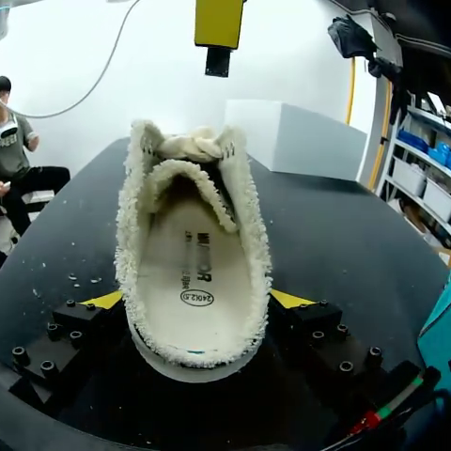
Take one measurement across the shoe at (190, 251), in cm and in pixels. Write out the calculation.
Actual size ≈ 7.2 cm
Edge pixels: (116, 251), (269, 251)
Apparent size = 269 − 116 = 153 px
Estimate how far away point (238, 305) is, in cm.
9.4
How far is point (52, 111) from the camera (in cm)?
106.2
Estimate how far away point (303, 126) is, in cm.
31.9
